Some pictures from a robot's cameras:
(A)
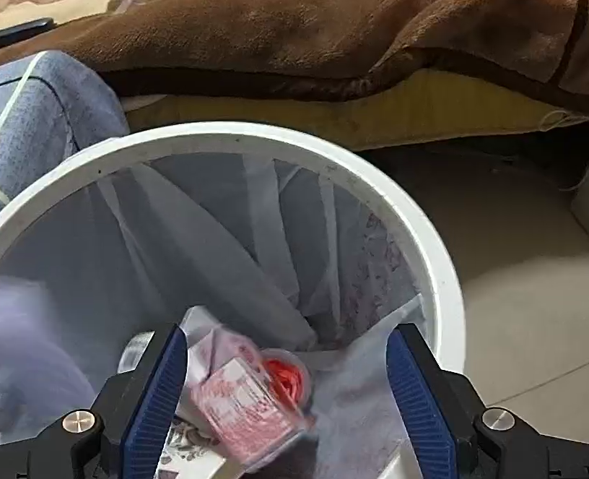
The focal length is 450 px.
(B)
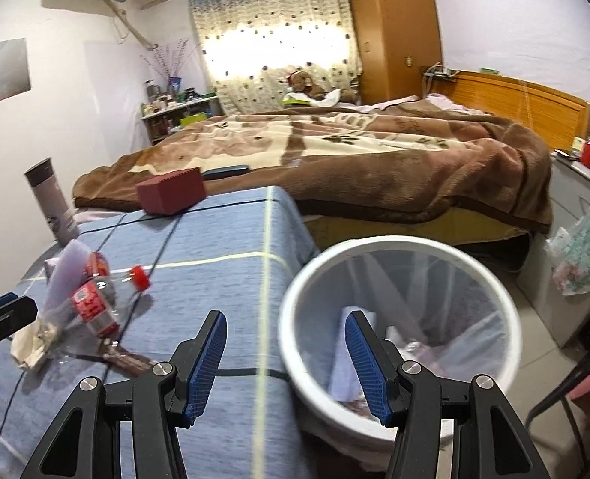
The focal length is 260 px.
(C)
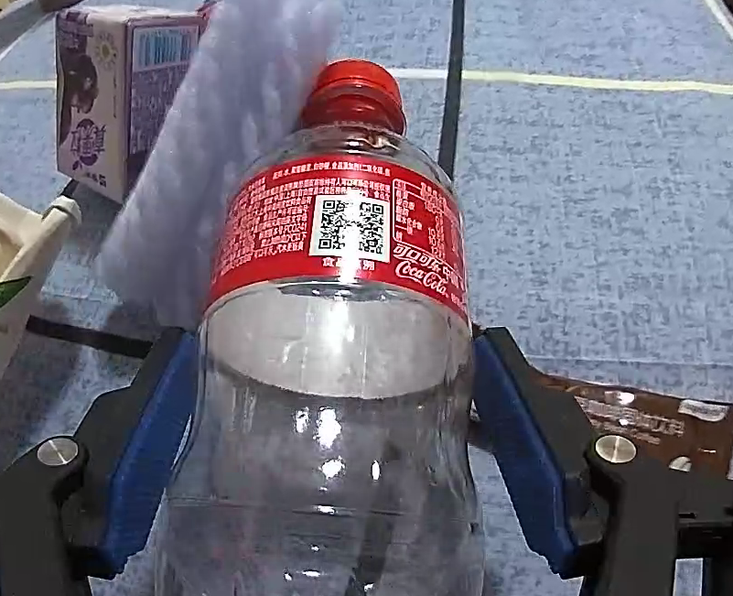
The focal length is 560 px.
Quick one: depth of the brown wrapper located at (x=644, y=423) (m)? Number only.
0.134
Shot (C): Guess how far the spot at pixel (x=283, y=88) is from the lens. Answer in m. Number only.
0.146
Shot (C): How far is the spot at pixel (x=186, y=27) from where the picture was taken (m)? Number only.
0.177
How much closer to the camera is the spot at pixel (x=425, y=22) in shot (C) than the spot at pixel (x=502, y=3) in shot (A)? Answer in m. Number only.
0.292
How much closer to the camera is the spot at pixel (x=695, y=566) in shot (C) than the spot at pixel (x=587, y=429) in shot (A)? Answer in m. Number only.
0.453
